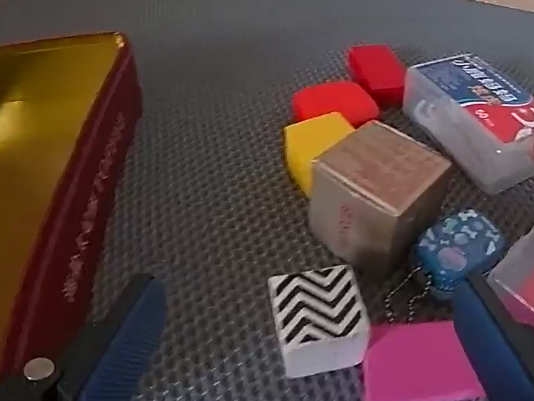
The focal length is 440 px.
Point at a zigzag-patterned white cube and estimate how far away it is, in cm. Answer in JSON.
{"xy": [317, 306], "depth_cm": 16.5}
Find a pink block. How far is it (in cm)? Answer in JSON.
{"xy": [412, 364], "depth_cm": 15.3}
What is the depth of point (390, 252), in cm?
17.9
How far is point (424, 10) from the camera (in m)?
0.417
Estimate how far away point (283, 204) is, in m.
0.227
